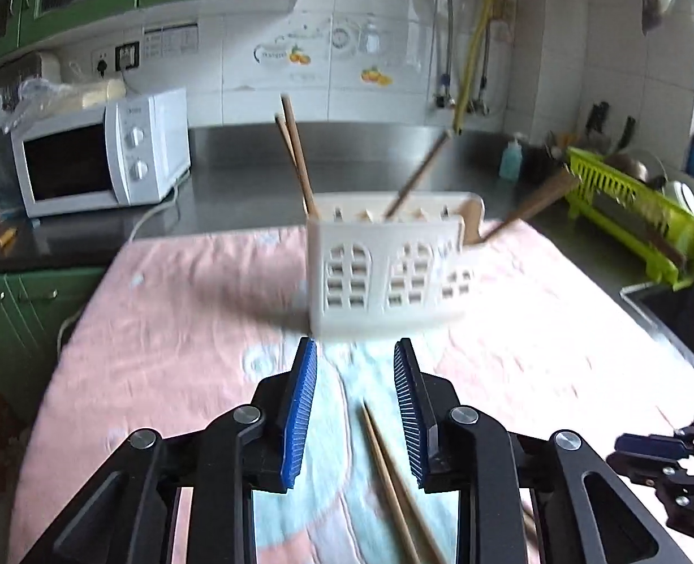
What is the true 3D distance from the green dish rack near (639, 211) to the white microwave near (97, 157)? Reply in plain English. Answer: Approximately 1.205 meters.
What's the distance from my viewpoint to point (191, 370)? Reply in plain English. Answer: 0.323 meters.
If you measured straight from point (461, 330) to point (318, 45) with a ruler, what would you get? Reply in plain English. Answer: I get 0.918 meters.
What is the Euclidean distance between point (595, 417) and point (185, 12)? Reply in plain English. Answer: My estimate is 1.157 meters.
